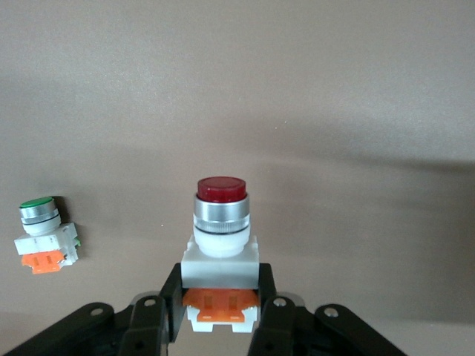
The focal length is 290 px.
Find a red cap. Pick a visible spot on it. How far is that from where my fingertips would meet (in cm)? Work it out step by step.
Where the fingertips would meet: pixel (221, 289), depth: about 16.4 cm
Red cap: pixel (220, 189), depth: about 13.1 cm
Forward = object depth - fingertip depth = 13.1 - 16.4 = -3.3 cm
Right of the fingertips: about 0.1 cm
Down from the fingertips: about -5.8 cm
Total distance = sqrt(forward^2 + right^2 + down^2) = sqrt((-3.3)^2 + 0.1^2 + (-5.8)^2) = 6.7 cm
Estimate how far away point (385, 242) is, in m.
0.280
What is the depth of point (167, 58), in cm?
23.6
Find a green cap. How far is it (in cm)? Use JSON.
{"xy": [37, 202], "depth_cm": 24.7}
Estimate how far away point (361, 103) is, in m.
0.247
